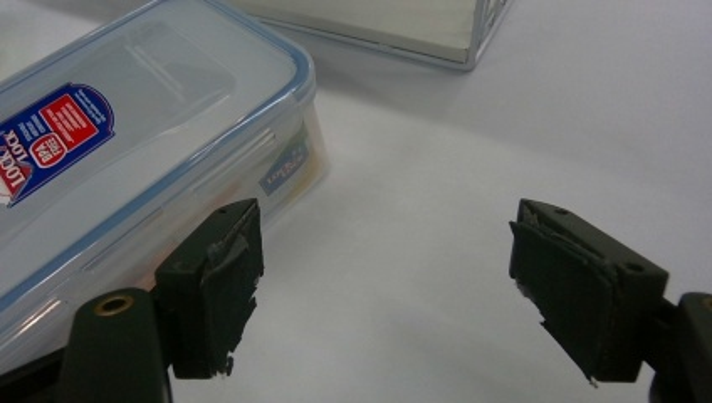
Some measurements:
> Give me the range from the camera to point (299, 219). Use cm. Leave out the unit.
18.9
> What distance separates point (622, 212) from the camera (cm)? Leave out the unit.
16.3
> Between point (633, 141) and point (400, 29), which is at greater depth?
point (400, 29)
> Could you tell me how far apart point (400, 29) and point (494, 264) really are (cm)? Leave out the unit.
16.1
